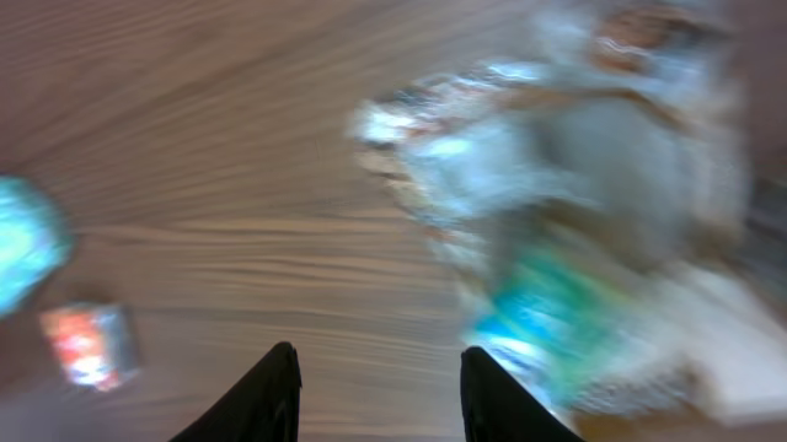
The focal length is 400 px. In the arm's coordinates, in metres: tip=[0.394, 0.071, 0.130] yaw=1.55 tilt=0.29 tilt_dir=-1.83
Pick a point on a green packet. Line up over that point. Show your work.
Green packet: pixel (37, 241)
Going straight down, the gripper lands at: (453, 215)
Error right in the picture: about -0.335 m
Error up in the picture: about -0.066 m
Picture right, in the arm's axes = (cos(yaw), sin(yaw)) = (cos(1.55), sin(1.55)) = (0.021, 1.000)
Picture up, in the arm's axes = (-sin(yaw), cos(yaw)) = (-1.000, 0.021)
Move = error right * picture right + error up * picture up = -0.335 * (0.021, 1.000) + (-0.066) * (-1.000, 0.021) = (0.059, -0.336) m
Goal = tip + move = (0.394, 0.071) + (0.059, -0.336) = (0.453, -0.265) m
Distance to move = sqrt(0.059^2 + (-0.336)^2) = 0.341 m
Lined up already (within 0.02 m)? 0.341 >= 0.02, so no
